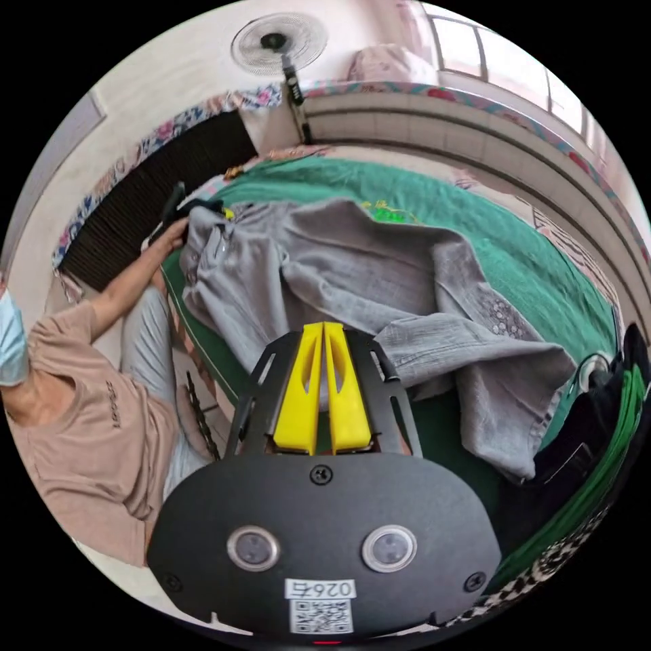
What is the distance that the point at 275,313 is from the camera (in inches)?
11.61

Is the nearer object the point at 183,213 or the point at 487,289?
the point at 487,289

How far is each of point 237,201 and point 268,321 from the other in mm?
613

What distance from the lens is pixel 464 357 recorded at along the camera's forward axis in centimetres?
16.5

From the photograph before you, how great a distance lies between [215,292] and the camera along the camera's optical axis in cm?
34.6

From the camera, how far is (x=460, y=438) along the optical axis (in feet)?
0.628

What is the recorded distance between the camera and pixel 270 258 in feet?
1.075

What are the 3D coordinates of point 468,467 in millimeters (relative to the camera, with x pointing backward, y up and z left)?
(-171, -180, -192)

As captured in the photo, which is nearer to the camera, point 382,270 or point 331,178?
point 382,270

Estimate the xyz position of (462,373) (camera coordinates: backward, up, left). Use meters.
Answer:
(-0.182, -0.047, -0.157)

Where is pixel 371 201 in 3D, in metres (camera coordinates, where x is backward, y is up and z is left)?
(-0.419, 0.336, -0.120)

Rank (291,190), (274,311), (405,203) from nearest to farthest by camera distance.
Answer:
(274,311)
(405,203)
(291,190)

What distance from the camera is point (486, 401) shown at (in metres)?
0.160

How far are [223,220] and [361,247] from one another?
15.02 inches

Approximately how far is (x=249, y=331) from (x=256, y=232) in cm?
25.9

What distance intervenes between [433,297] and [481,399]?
0.173 meters

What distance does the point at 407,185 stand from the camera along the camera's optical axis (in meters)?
0.406

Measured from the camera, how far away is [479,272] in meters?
0.245

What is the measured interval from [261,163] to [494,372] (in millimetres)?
1145

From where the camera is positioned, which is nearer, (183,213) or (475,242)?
(475,242)

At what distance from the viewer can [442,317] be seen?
0.683 ft

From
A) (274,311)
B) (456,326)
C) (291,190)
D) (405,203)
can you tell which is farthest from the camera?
(291,190)

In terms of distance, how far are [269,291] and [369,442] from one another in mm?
292
